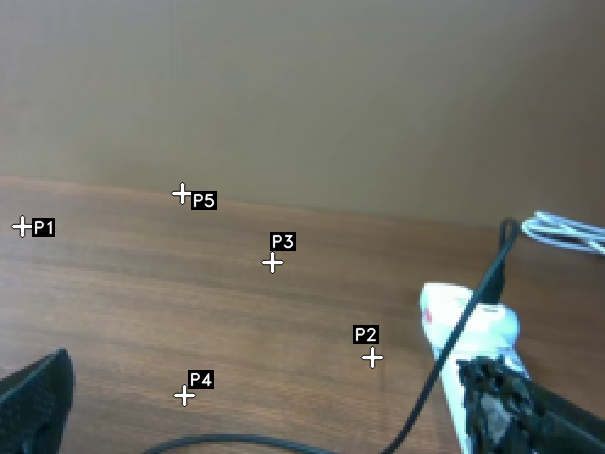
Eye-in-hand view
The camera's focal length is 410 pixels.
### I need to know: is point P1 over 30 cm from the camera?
Yes.

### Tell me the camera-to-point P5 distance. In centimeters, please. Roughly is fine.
Its depth is about 63 cm.

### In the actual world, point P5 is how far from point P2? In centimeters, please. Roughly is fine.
The distance is about 41 cm.

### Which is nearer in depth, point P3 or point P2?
Point P2, it seems.

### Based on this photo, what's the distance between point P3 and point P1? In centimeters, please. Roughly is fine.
Approximately 33 cm.

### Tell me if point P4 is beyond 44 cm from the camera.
No.

